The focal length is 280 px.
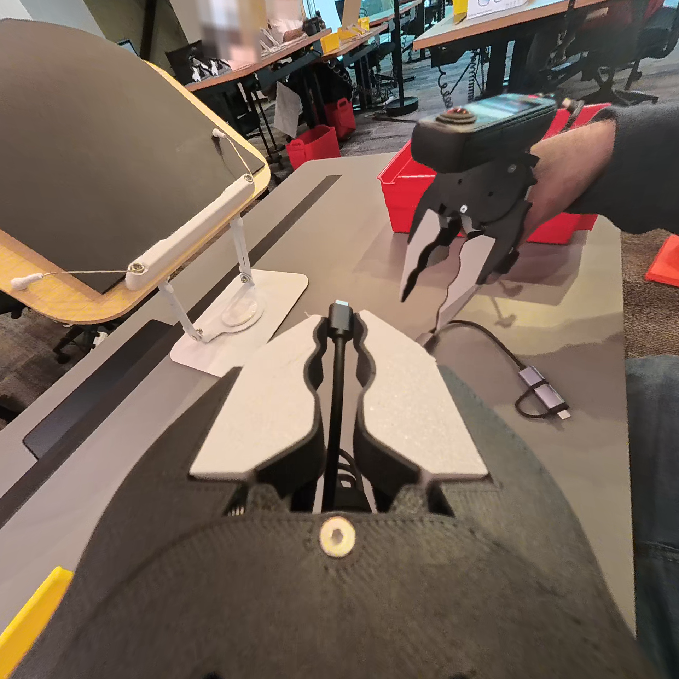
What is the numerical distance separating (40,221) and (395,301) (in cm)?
39.6

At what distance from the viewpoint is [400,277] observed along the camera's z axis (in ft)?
1.465

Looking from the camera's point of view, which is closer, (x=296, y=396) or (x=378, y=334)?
(x=296, y=396)

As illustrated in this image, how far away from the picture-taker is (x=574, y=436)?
0.834 ft

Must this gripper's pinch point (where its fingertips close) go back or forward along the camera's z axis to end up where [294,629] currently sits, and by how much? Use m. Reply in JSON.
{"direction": "back", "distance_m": 0.103}

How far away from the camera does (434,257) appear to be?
0.317 m

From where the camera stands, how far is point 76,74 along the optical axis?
33.6cm

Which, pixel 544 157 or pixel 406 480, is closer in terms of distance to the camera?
pixel 406 480

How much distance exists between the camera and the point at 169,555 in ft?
0.154

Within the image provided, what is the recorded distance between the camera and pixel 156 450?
0.068 meters

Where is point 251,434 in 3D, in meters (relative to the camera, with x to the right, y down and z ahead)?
(-0.022, 0.024, 0.071)

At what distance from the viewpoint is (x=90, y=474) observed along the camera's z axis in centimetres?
35.7

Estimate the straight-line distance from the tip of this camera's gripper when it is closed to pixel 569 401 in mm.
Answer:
266

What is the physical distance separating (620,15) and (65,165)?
2584mm

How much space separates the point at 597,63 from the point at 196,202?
267.8 centimetres

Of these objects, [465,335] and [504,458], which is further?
[465,335]

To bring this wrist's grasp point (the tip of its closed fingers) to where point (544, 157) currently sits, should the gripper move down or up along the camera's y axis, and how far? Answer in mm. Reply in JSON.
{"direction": "up", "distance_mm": 139}

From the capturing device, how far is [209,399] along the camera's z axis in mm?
81

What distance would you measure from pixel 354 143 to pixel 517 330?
3.417 m

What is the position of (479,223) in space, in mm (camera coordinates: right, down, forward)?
(121, -100, 245)

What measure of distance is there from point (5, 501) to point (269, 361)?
1.716 ft

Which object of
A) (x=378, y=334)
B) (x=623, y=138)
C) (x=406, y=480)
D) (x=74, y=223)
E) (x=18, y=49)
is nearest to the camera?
(x=406, y=480)

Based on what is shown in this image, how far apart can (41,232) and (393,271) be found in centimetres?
41.5

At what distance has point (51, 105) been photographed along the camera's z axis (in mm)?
311

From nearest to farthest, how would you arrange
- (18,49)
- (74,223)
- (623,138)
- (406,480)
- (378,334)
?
(406,480) < (378,334) < (623,138) < (74,223) < (18,49)

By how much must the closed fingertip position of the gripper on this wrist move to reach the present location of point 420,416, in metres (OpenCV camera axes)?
(0.021, 0.031, -0.067)

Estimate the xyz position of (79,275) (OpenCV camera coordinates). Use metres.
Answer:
(-0.246, -0.060, 0.270)
